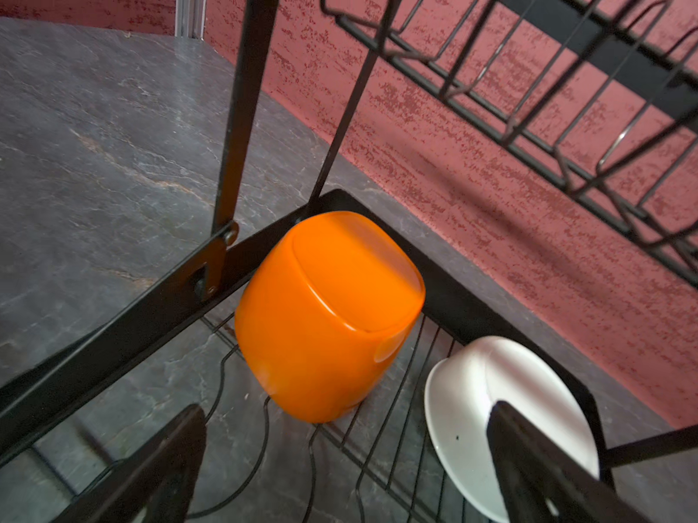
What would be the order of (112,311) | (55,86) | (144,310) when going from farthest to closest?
(55,86) → (112,311) → (144,310)

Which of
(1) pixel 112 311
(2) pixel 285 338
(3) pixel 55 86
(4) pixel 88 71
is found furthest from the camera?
(4) pixel 88 71

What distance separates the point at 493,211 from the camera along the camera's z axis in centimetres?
42.9

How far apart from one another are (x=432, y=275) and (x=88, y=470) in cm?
25.8

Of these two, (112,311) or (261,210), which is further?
(261,210)

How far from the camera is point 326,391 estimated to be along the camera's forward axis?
0.164 m

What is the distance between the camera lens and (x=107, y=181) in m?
0.255

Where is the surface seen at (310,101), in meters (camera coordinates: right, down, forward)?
(-0.068, -0.262, 0.509)

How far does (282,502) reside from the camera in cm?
16.6

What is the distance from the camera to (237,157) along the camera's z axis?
115 mm

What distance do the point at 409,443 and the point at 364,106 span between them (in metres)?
0.431

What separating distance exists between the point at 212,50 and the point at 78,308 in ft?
1.687

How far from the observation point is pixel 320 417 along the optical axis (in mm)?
179

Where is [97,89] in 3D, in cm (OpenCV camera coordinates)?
(-28.5, -18.1, 32.2)

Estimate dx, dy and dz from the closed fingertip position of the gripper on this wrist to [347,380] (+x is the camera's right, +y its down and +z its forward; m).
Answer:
(0.001, 0.011, 0.064)

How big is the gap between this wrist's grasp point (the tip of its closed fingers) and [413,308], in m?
0.086

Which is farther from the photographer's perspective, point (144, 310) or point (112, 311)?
point (112, 311)

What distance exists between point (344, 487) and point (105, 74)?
475 millimetres

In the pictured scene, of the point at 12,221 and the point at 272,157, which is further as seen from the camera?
the point at 272,157

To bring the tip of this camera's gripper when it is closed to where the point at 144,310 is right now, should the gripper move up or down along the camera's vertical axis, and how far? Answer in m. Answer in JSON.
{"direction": "up", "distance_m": 0.028}

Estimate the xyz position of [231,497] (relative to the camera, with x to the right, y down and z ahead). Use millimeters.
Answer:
(-64, 120, 161)

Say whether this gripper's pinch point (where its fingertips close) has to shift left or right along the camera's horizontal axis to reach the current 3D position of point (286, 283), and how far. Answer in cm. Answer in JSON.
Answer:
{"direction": "left", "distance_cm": 3.1}

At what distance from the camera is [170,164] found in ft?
0.990

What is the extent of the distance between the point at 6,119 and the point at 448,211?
0.505m

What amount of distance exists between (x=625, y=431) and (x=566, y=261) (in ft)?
0.637

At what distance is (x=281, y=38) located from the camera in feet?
1.591

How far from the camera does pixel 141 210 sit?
25.2cm
